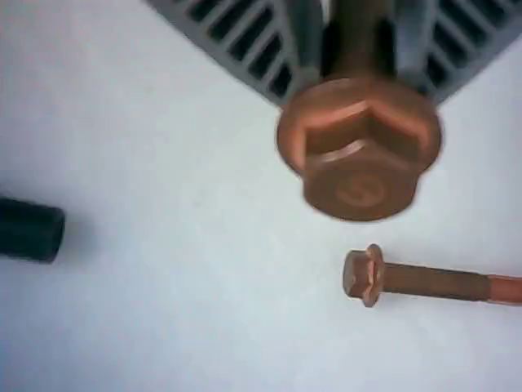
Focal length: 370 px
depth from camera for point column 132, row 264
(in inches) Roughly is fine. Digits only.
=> 12
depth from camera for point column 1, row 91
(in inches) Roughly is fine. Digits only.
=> 12
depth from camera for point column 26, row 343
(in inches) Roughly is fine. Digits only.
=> 13
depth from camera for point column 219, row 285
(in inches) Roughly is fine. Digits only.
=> 11
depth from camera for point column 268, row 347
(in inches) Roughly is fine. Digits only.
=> 11
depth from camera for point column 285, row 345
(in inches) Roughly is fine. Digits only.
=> 11
